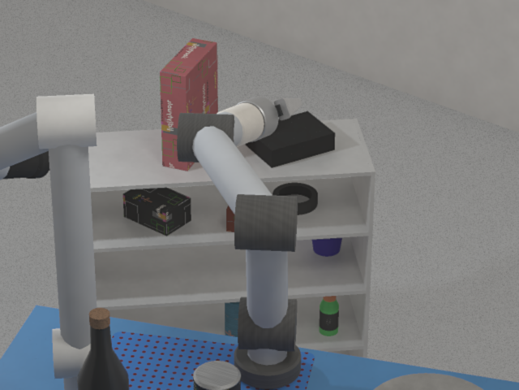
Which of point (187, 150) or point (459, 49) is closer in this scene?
point (187, 150)

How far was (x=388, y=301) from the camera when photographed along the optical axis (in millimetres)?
4652

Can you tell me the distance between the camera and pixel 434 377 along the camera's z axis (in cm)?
283.3

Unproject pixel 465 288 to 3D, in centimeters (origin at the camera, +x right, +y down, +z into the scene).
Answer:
(56.0, 25.3, 471.0)

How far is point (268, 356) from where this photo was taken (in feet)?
9.248

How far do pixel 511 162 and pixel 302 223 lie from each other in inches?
64.22

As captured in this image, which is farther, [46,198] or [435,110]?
[435,110]

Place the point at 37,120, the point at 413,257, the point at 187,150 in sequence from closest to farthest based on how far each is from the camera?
the point at 37,120
the point at 187,150
the point at 413,257

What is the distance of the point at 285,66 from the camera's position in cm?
584.7

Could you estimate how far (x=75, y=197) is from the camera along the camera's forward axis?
2498 mm

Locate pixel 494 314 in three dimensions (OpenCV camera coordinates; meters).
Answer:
(0.626, 0.317, 4.605)

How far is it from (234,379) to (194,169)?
1.104m

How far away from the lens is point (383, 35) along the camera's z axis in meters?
5.643

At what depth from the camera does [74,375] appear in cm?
263.1

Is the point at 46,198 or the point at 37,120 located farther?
the point at 46,198

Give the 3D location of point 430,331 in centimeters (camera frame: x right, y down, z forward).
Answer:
(44.8, 35.9, 453.4)

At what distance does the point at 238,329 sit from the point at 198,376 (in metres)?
0.141

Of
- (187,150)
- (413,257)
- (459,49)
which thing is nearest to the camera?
(187,150)

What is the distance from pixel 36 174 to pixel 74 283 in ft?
0.803

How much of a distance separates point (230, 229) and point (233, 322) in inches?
10.22

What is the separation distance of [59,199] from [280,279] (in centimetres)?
40.3

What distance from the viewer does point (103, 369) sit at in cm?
251.1

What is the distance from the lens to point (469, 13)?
5.388m
